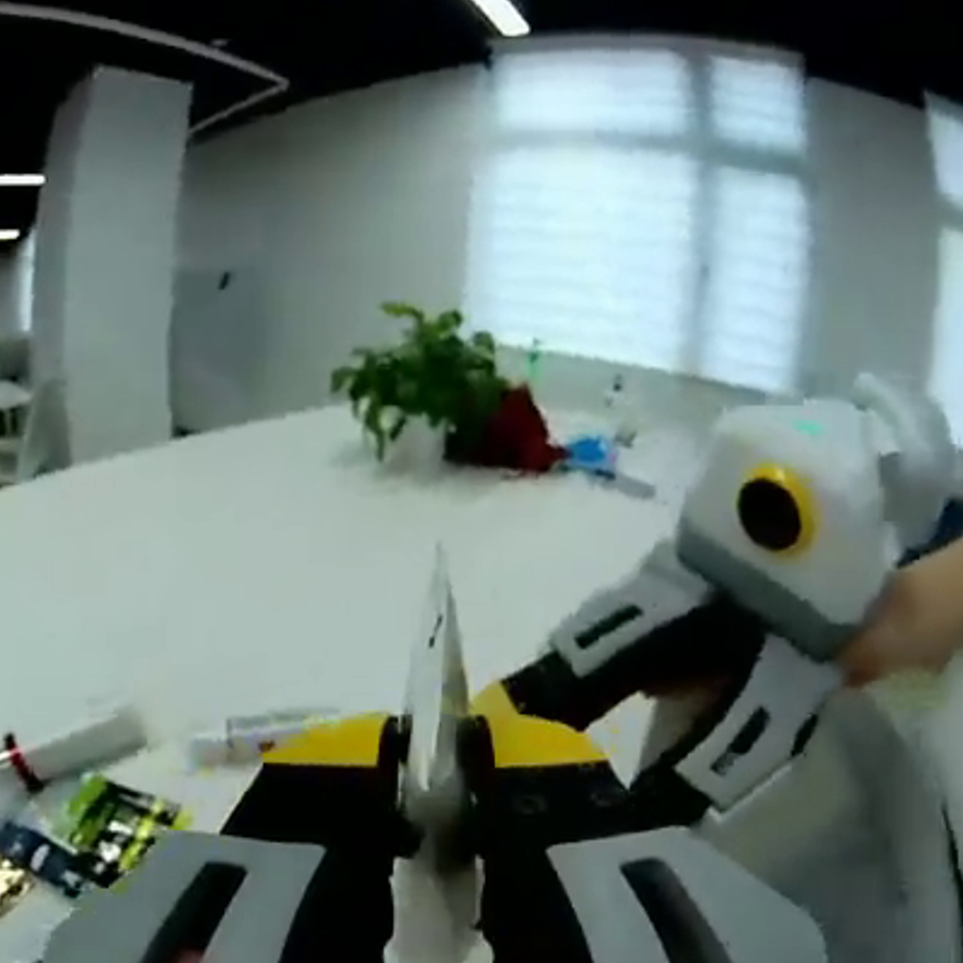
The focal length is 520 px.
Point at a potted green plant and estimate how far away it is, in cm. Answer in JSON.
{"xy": [435, 380], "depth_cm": 104.2}
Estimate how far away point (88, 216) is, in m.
2.05
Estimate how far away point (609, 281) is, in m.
2.22
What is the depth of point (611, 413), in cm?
151.3
